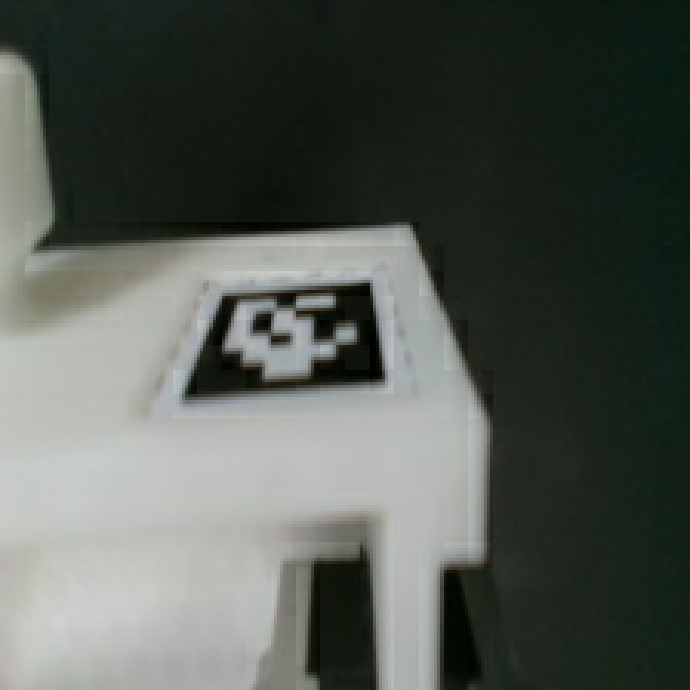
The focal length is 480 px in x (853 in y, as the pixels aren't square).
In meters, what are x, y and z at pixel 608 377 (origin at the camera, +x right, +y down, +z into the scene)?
(0.076, 0.006, 0.144)

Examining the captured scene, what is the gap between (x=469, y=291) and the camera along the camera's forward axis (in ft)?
0.45

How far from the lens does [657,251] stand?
0.14m

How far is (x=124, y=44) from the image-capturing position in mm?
119

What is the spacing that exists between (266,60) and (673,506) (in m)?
0.15

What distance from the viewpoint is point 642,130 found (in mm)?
129

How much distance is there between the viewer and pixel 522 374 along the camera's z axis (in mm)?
143

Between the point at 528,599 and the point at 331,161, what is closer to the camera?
the point at 331,161

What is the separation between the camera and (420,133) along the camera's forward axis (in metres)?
0.13

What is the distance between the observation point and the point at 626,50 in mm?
125

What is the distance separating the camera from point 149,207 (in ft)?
0.42

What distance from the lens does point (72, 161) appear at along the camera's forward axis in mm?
124

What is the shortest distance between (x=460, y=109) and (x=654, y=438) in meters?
0.09

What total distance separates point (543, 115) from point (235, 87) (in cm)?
7.9

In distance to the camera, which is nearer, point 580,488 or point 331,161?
point 331,161

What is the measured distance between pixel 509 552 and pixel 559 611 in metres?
0.02

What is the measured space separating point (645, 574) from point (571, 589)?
25 millimetres

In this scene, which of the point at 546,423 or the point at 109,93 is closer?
the point at 109,93

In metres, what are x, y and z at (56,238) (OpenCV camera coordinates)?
(-0.077, -0.015, 0.128)

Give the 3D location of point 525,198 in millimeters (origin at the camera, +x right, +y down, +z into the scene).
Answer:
(47, -21, 132)
